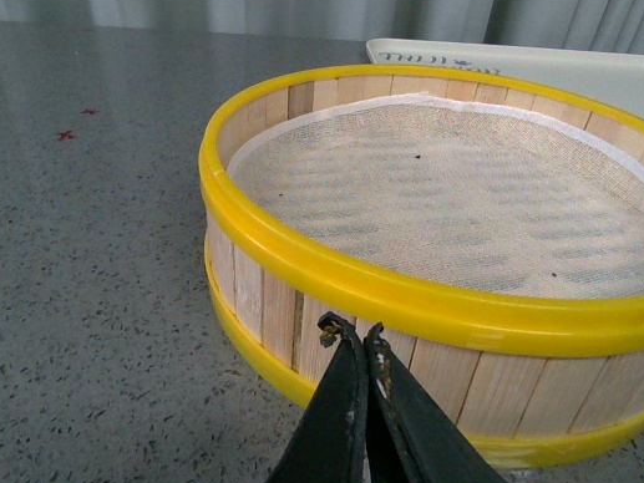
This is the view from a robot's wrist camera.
[request] Find the depth of the point at x=521, y=448. Measure in centimetres.
[reply] ~15.1 centimetres
[request] Find the depth of the point at x=637, y=433. Measure in centimetres.
[reply] ~17.2 centimetres
[request] Find the depth of the point at x=581, y=220. Measure in centimetres.
[reply] ~23.9 centimetres
[request] Find the depth of the point at x=421, y=436. Measure in centimetres.
[reply] ~7.1 centimetres
[request] Find the depth of the point at x=143, y=215. Measure in centimetres.
[reply] ~26.8 centimetres
[request] Find the depth of the point at x=399, y=9. Measure in centimetres.
[reply] ~64.8 centimetres
